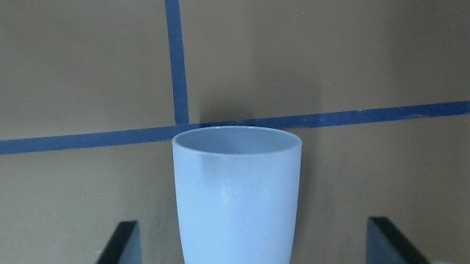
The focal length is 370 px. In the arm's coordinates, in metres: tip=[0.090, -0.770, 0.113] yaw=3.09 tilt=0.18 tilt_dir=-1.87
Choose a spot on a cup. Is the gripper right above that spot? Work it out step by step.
Cup: pixel (238, 172)
Going straight down, the gripper lands at: (243, 208)
Gap right in the picture ~ -0.002 m
Gap up in the picture ~ 0.019 m
Picture right, in the arm's axes = (cos(yaw), sin(yaw)) = (cos(3.09), sin(3.09)) = (-0.999, 0.052)
Picture up, in the arm's axes = (-sin(yaw), cos(yaw)) = (-0.052, -0.999)
Move = gap right * picture right + gap up * picture up = -0.002 * (-0.999, 0.052) + 0.019 * (-0.052, -0.999) = (0.001, -0.019) m
New position = tip + move = (0.090, -0.770) + (0.001, -0.019) = (0.091, -0.789) m
Distance to move = sqrt(0.001**2 + (-0.019)**2) = 0.019 m
Lined up (within 0.02 m)? 0.019 < 0.02, so yes
